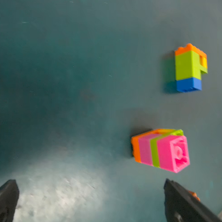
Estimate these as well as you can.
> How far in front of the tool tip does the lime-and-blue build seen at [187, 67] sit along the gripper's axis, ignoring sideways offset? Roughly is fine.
The lime-and-blue build seen at [187, 67]: 21cm.
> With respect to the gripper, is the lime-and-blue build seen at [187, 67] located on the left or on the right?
It's right for the lime-and-blue build seen at [187, 67].
